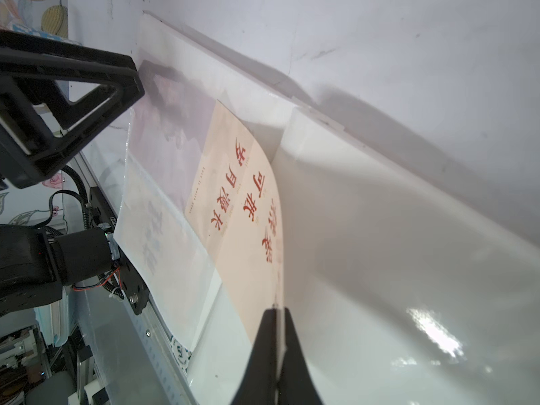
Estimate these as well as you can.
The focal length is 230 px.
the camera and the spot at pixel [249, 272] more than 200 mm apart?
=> nope
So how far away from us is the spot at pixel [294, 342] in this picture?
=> around 75 mm
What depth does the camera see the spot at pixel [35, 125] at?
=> around 126 mm
